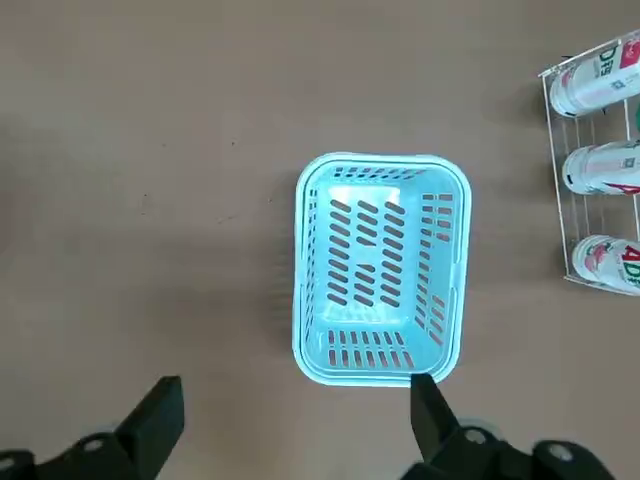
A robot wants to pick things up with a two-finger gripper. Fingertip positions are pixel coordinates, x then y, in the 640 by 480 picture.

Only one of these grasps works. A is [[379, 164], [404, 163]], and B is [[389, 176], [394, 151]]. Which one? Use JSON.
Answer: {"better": "B", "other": "too_narrow"}

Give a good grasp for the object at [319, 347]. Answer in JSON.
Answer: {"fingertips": [[288, 268], [336, 274]]}

